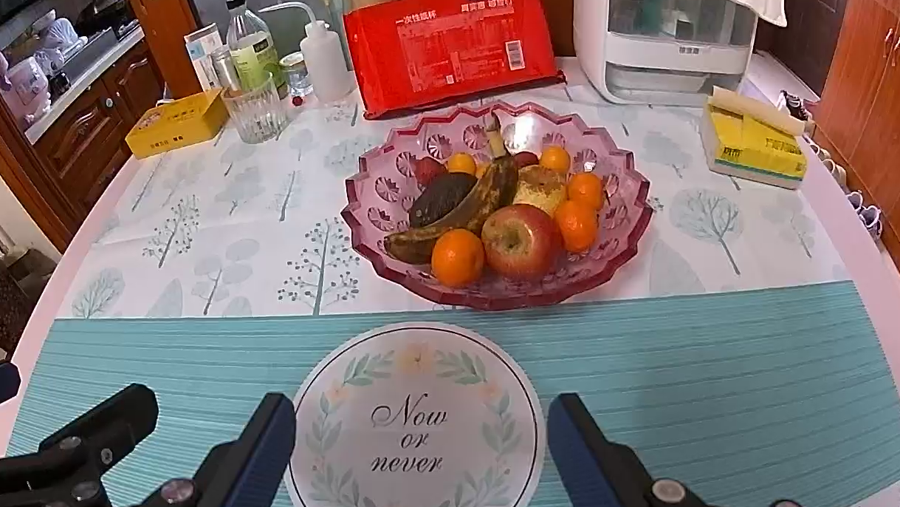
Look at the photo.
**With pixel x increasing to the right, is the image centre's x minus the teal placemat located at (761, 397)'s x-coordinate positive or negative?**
negative

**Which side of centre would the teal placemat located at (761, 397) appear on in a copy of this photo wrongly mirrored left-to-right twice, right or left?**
right

